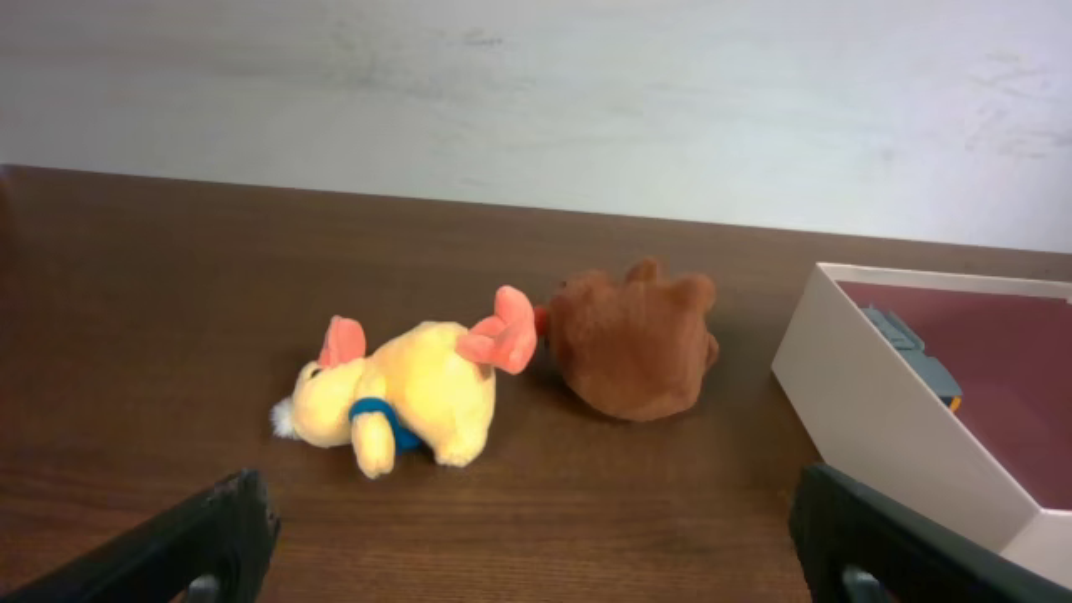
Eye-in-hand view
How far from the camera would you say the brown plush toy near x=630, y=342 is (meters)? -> 0.326 m
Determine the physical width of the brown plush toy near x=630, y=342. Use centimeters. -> 9.7 cm
